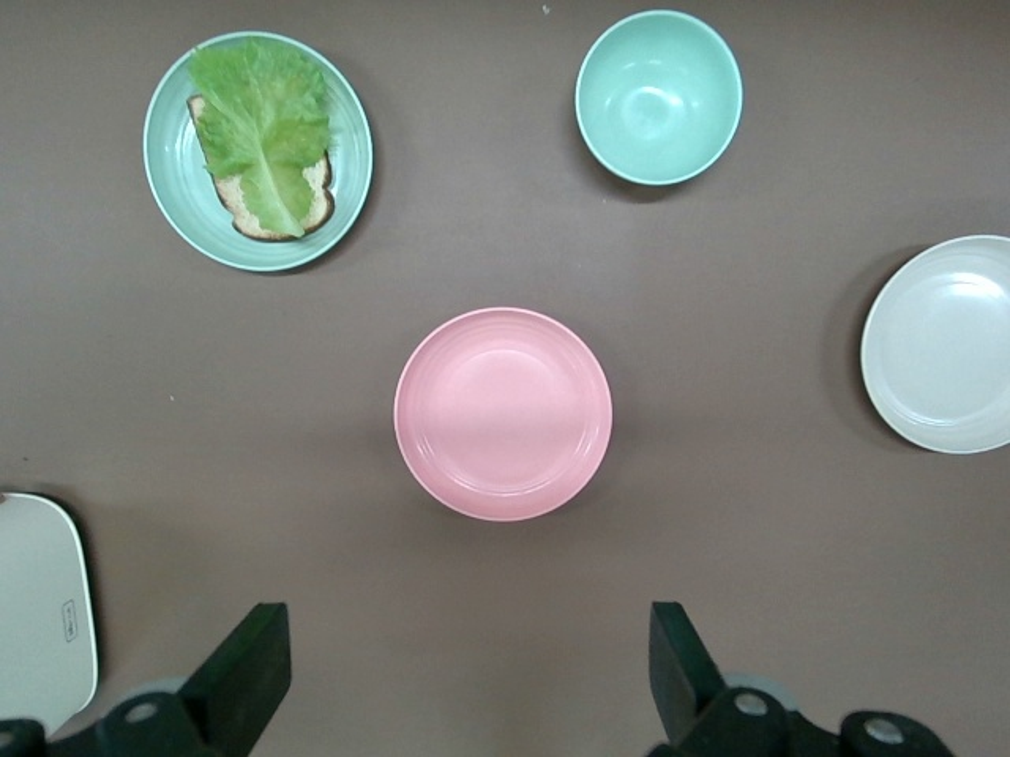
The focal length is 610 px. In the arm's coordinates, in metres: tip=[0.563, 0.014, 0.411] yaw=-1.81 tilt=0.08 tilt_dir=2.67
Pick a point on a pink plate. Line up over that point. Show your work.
Pink plate: pixel (502, 395)
Spot straight below the gripper: (507, 379)
Offset right in the image ~ -0.005 m
Offset up in the image ~ -0.016 m
Image right, in the arm's axes = (cos(yaw), sin(yaw)) = (cos(-1.81), sin(-1.81)) = (-0.237, -0.972)
Image up, in the arm's axes = (-sin(yaw), cos(yaw)) = (0.972, -0.237)
Move = offset right * image right + offset up * image up = -0.005 * (-0.237, -0.972) + (-0.016) * (0.972, -0.237) = (-0.014, 0.009) m
Goal = tip + move = (0.563, 0.014) + (-0.014, 0.009) = (0.549, 0.023) m
Length of the move = sqrt((-0.014)**2 + 0.009**2) = 0.017 m
Lined up to begin with (within 0.02 m)? 0.017 < 0.02, so yes
